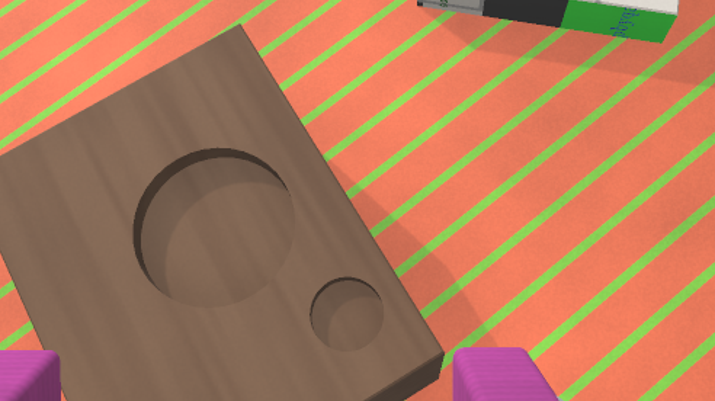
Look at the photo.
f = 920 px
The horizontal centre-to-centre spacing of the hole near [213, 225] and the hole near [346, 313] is 37 millimetres.
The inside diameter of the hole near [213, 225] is 38 millimetres.
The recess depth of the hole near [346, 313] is 4 millimetres.
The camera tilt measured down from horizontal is 73 degrees.
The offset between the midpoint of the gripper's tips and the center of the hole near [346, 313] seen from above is 27 millimetres.
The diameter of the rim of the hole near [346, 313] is 16 millimetres.
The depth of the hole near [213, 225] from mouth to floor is 7 millimetres.
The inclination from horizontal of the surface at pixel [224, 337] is 0 degrees.
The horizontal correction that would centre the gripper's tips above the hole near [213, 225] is 52 millimetres.
